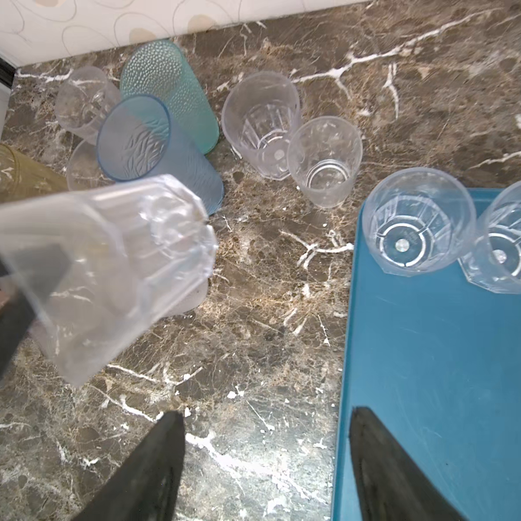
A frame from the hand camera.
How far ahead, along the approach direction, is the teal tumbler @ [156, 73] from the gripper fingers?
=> Along the tool axis, the teal tumbler @ [156, 73] sits beyond the tool tip by 13.1 in.
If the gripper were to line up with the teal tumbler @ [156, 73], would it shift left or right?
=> Horizontally, the teal tumbler @ [156, 73] is offset from the gripper to the left.
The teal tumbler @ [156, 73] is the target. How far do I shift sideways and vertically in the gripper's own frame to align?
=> The alignment correction needed for the teal tumbler @ [156, 73] in the gripper's own frame is 5.2 in to the left and 4.6 in up.
